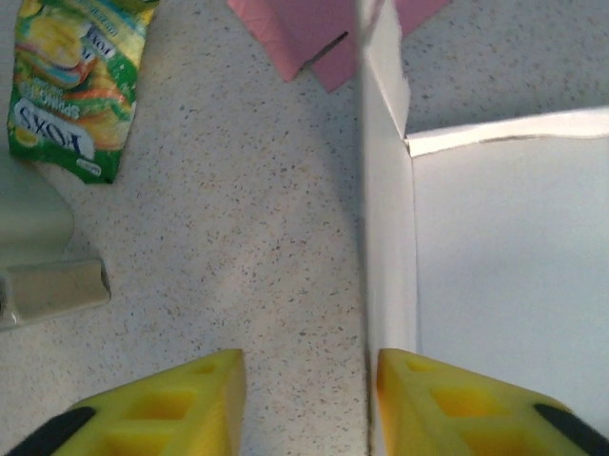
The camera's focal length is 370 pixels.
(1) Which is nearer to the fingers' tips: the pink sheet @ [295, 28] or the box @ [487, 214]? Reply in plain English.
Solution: Of the two candidates, the pink sheet and the box, the one nearest the TCP is the box.
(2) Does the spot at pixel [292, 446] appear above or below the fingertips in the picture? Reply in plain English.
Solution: In the picture, the spot at pixel [292, 446] is below the fingertips.
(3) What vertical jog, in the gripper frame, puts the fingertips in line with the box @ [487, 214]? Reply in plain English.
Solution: The up/down offset of the box @ [487, 214] from the tool axis, in the tool frame, is 2.4 cm down.
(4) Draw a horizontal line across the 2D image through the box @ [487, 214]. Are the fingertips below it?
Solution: Yes.
